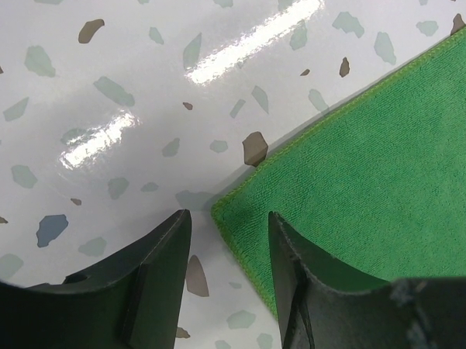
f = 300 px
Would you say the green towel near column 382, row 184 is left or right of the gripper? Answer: Right
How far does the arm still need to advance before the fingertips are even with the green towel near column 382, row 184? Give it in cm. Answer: 3.4 centimeters
